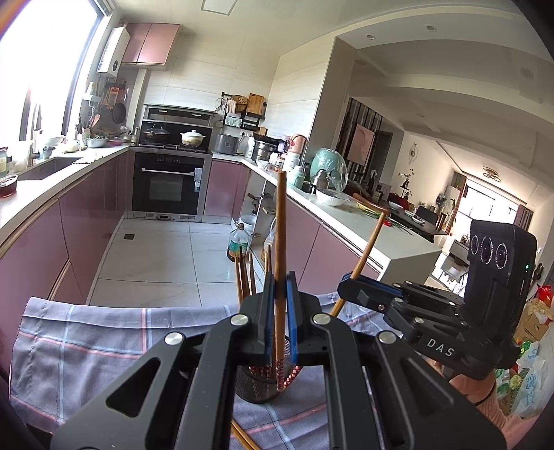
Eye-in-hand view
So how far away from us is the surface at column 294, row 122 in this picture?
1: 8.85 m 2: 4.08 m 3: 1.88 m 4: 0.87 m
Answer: 3
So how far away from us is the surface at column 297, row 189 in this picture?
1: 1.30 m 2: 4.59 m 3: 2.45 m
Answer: 1
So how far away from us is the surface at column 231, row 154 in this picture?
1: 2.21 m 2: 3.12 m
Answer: 1
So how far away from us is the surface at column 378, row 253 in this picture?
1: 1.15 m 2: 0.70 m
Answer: 2
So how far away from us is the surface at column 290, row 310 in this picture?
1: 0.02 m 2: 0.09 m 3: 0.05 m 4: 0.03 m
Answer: 2
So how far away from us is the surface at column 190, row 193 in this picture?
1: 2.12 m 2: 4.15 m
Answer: 1
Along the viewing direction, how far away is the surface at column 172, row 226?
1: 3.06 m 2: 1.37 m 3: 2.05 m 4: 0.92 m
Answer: 3
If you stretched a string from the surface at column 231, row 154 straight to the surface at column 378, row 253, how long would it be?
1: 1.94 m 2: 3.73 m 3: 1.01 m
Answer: 1
